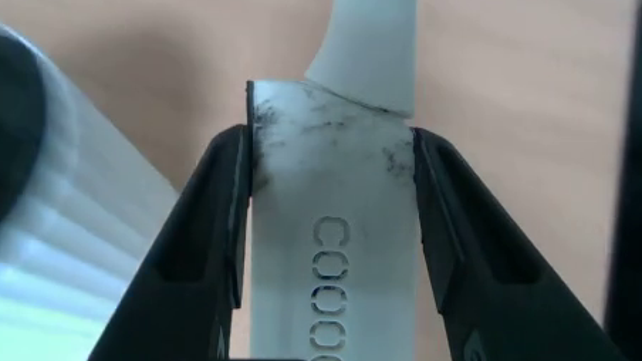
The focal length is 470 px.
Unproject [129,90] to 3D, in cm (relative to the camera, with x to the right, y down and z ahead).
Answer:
(-19.5, -9.2, 45.9)

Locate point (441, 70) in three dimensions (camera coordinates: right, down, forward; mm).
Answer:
(123, -114, 479)

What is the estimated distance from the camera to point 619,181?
430mm

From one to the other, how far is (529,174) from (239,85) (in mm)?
288

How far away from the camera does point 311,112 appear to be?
0.420 feet

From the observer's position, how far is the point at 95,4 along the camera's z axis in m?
0.510

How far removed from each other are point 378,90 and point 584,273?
34.9 centimetres

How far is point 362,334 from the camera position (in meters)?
0.134

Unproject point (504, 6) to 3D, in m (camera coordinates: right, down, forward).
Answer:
(0.205, -0.195, 0.516)

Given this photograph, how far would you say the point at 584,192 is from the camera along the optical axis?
425 mm

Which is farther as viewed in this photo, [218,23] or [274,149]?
[218,23]

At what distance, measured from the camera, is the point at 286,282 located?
0.429 feet

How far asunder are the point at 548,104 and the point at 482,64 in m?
0.076

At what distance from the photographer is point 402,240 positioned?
133mm

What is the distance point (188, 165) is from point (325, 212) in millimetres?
320

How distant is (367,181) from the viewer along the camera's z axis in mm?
130

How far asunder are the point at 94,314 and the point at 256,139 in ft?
0.560

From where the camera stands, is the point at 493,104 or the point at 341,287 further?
the point at 493,104

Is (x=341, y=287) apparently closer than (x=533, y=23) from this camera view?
Yes

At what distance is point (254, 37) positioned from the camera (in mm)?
488
